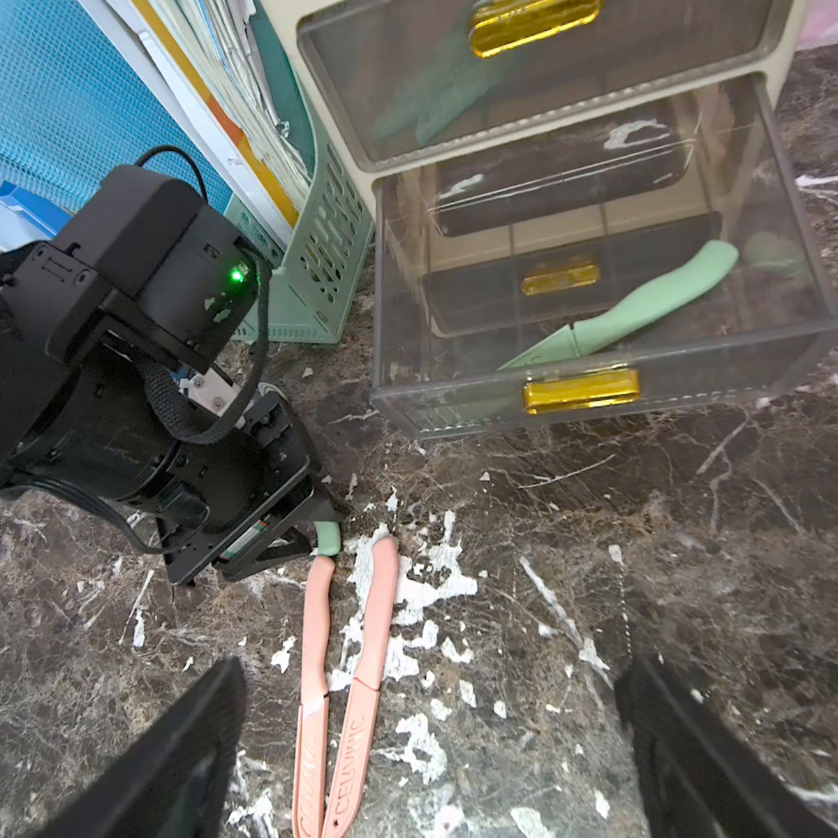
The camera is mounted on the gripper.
Operator: left/right distance from the fingertips to the mint green knife
Options: 13.1 centimetres right | 13.1 centimetres left
Robot: 13.1 centimetres right
Operator: Up or down from the gripper's aim in the wrist cam: how far to the mint green knife?
Options: 3.8 centimetres up | 3.8 centimetres down
Robot: 3.8 centimetres up
Operator: What's the along-axis gap between the gripper tips and the mint green knife?
Options: 35.9 centimetres | 18.8 centimetres
Robot: 18.8 centimetres
